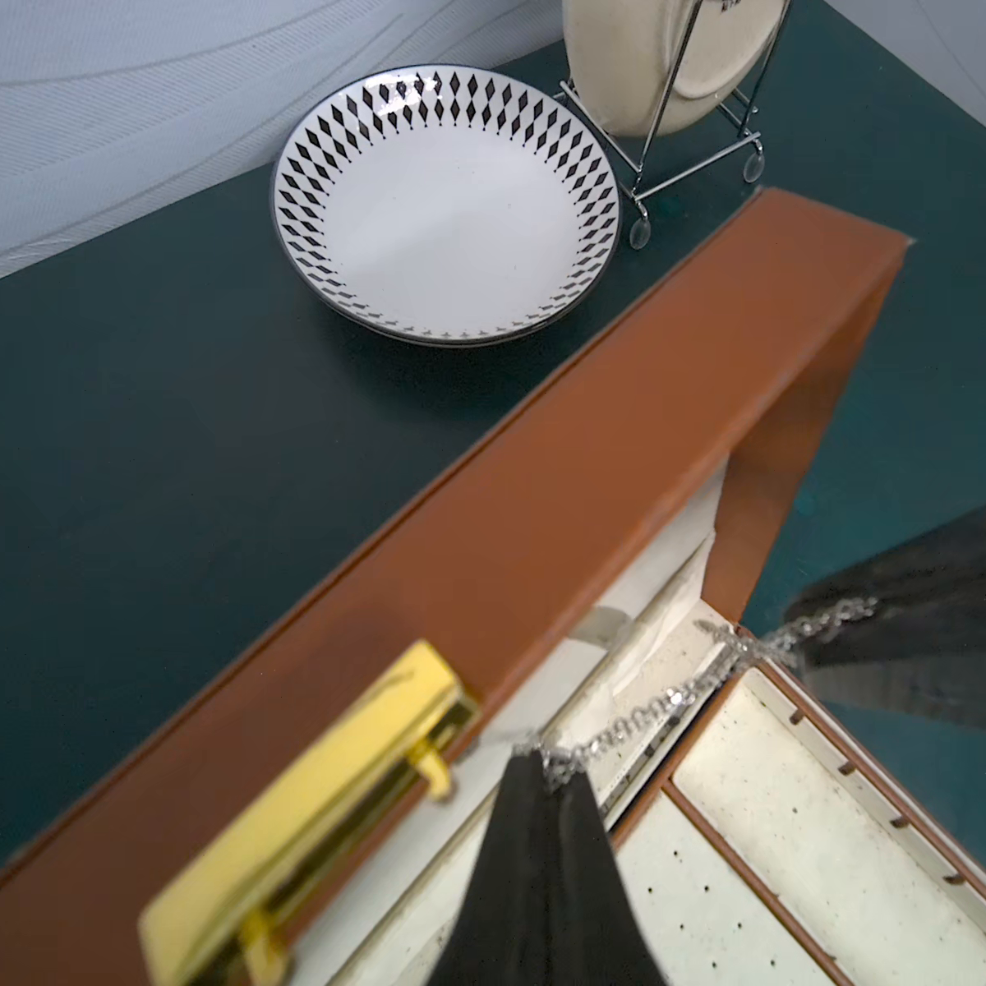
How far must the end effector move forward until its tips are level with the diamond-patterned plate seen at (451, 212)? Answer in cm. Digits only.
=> 33.9
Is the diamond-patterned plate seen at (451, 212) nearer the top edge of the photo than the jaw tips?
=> yes
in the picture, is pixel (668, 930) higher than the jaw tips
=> no
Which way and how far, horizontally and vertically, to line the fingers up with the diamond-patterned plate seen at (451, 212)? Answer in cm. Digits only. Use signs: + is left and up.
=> [+6.4, +6.9]
